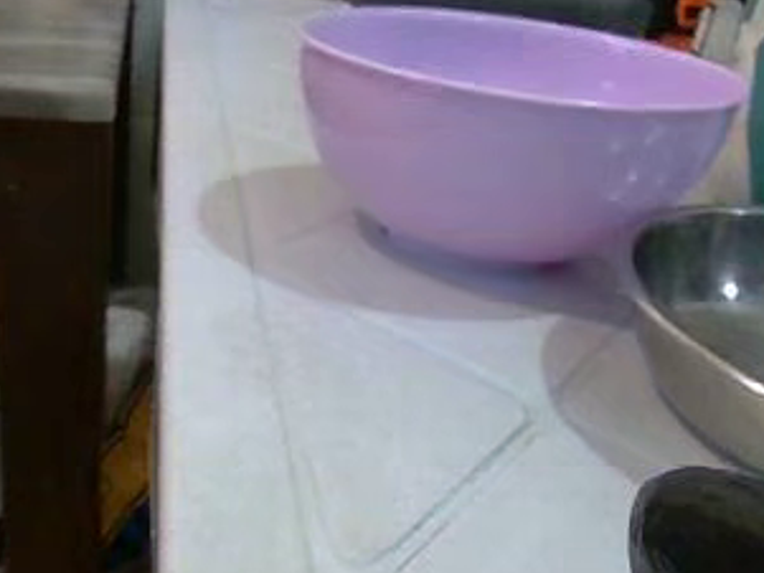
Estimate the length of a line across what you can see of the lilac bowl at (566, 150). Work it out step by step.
Actual size ≈ 12.0 cm
Edge pixels: (306, 108), (707, 173)
Size in the image = √((707 − 306)² + (173 − 108)²) = 406 px
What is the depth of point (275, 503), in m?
0.219
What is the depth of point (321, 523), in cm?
21.4
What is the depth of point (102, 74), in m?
0.504
